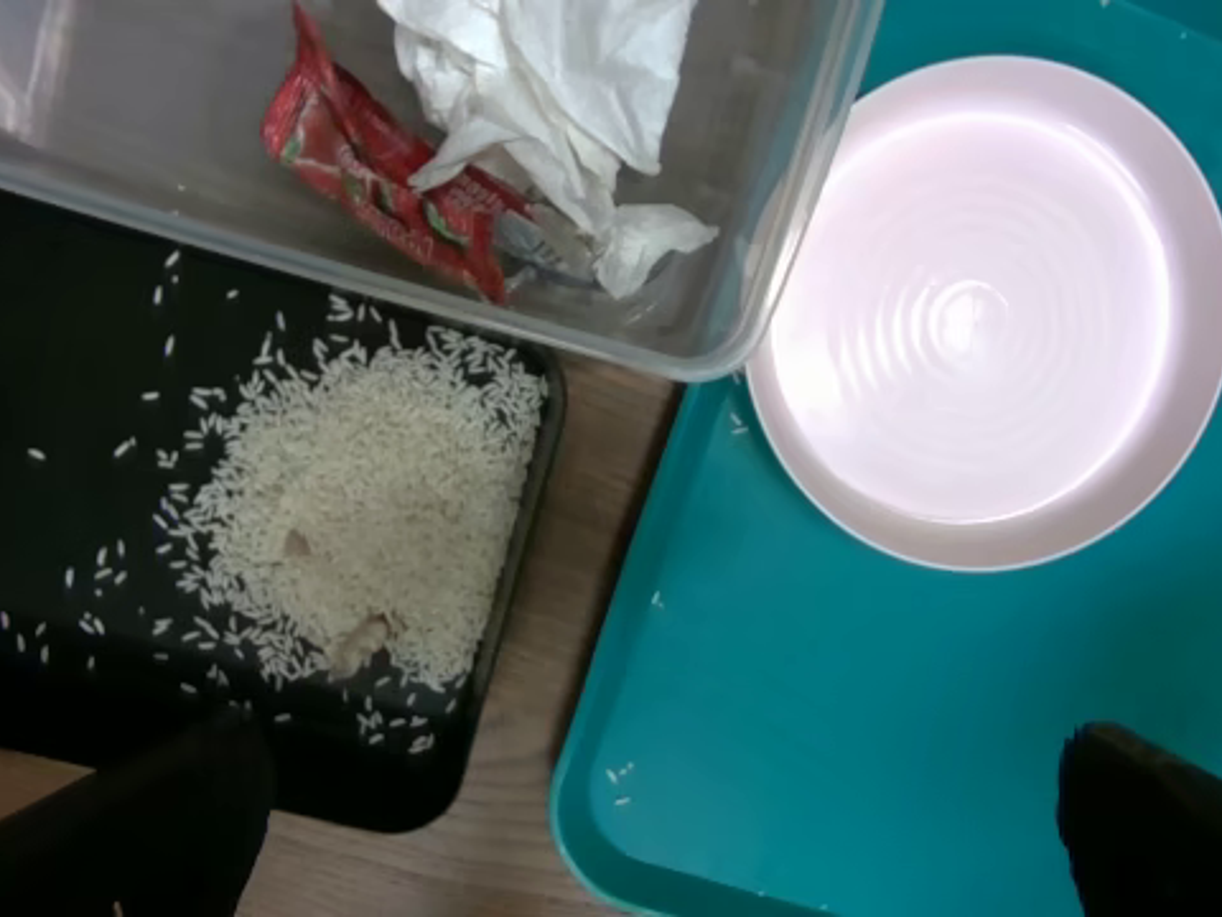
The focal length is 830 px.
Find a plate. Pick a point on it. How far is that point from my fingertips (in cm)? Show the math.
Where the fingertips would meet: pixel (665, 754), depth ≈ 9.5 cm
Plate: pixel (986, 370), depth ≈ 32.3 cm
Forward = object depth - fingertip depth = 32.3 - 9.5 = 22.8 cm
Right of the fingertips ≈ 12.4 cm
Down from the fingertips ≈ -6.9 cm
Straight-line distance = sqrt(forward^2 + right^2 + down^2) = sqrt(22.8^2 + 12.4^2 + (-6.9)^2) = 26.9 cm
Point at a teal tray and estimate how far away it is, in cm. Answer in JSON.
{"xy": [838, 696], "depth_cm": 33.9}
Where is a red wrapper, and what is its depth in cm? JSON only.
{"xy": [337, 138], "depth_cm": 25.2}
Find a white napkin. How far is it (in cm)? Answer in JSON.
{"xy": [546, 75], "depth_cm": 25.4}
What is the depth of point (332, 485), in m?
0.310
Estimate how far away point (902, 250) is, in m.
0.314
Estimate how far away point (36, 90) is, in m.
0.282
